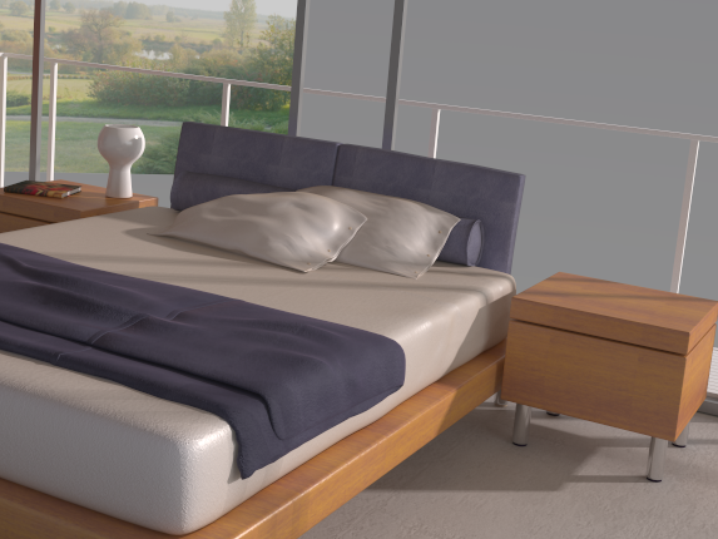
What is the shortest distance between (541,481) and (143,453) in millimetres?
1762

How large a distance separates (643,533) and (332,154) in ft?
6.88

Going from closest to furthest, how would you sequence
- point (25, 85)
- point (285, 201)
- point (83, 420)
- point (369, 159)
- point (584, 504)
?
point (83, 420), point (584, 504), point (285, 201), point (369, 159), point (25, 85)

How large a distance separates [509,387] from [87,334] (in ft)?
5.52

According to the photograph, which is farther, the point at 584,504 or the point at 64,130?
the point at 64,130

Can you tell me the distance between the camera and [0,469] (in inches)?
108

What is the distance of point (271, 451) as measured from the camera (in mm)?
2726

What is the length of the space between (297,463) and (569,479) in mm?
1310

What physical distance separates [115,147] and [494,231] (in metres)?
1.85

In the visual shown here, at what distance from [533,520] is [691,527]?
51cm

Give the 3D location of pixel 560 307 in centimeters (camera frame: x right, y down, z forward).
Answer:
(71, 13, 394)

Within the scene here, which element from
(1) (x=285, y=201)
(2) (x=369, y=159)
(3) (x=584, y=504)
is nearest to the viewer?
(3) (x=584, y=504)

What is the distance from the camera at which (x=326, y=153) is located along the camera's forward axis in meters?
4.84

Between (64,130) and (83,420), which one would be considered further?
(64,130)

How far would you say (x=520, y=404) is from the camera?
4.07 meters

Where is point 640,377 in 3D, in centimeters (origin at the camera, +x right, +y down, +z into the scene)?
(96, 37, 385)

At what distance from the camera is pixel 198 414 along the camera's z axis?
2.63m

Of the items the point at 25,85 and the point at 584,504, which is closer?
the point at 584,504

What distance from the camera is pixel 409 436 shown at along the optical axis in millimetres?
3453

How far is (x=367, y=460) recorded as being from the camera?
3200 mm

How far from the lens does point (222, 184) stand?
4863mm

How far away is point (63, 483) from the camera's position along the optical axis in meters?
2.65

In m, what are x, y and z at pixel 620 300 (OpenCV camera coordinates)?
(0.96, 0.11, 4.12)
